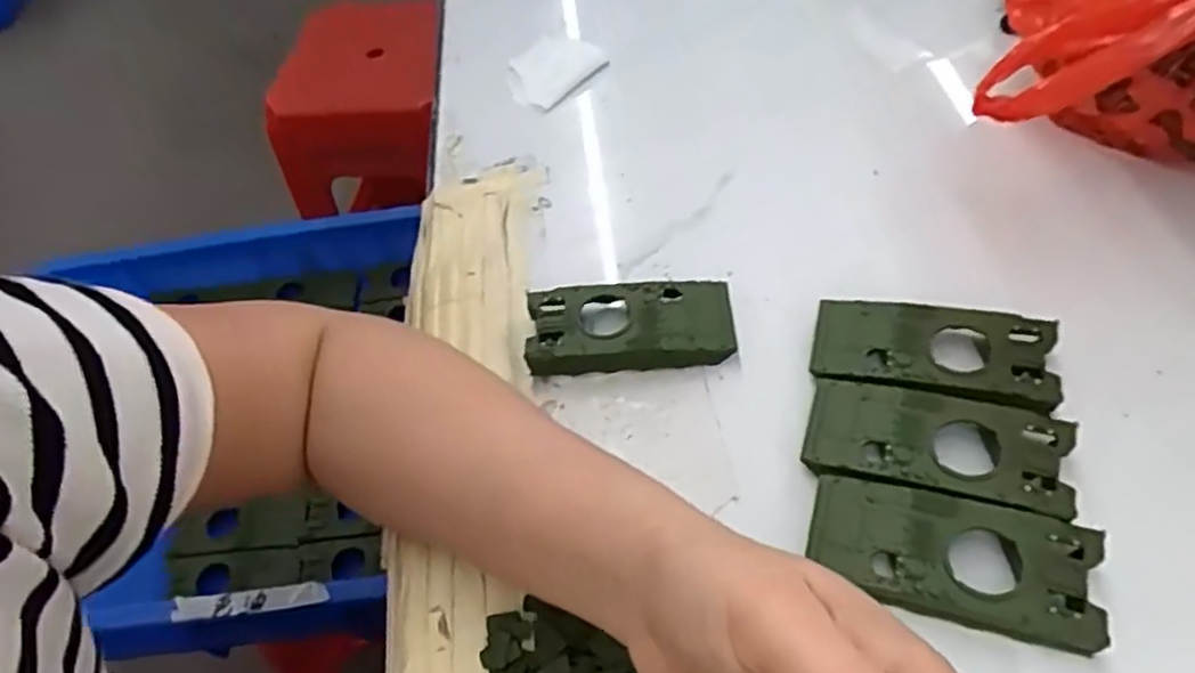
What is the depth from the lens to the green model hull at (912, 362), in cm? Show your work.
Edges: (814, 339), (1059, 378)
Physical span across the view ≈ 11.6 cm
Span in the image = √((1059 − 814)² + (378 − 339)²) = 248 px
Focal length ≈ 750 px
Distance = focal length × physical span / span in the image = 750 × 11.6 / 248 = 35.1 cm
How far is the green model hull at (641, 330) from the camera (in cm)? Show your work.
Edges: (525, 345), (736, 334)
Physical span across the view ≈ 10.9 cm
Span in the image = √((736 − 525)² + (345 − 334)²) = 211 px
Distance = focal length × physical span / span in the image = 750 × 10.9 / 211 = 38.7 cm
